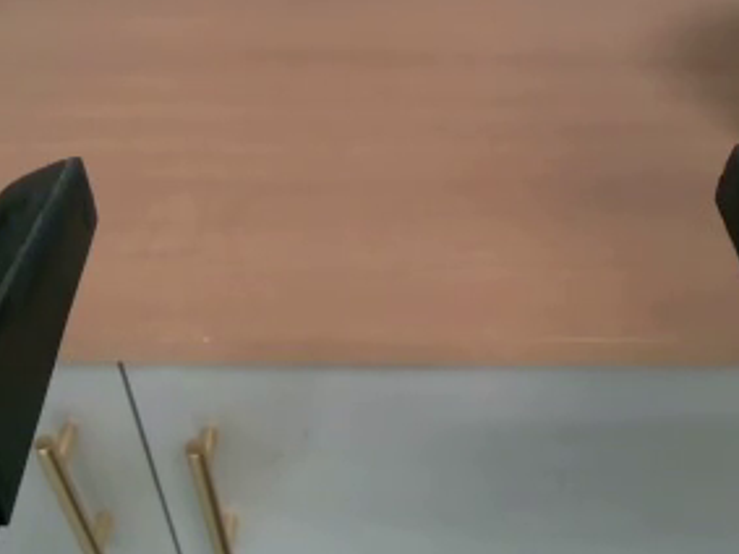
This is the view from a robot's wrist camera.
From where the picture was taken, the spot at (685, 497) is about 52.5 cm away.
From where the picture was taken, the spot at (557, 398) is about 43.6 cm away.
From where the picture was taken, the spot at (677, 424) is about 46.1 cm away.
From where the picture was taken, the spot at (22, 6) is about 64.2 cm away.
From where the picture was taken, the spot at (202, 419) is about 44.1 cm away.
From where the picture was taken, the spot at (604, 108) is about 53.7 cm away.
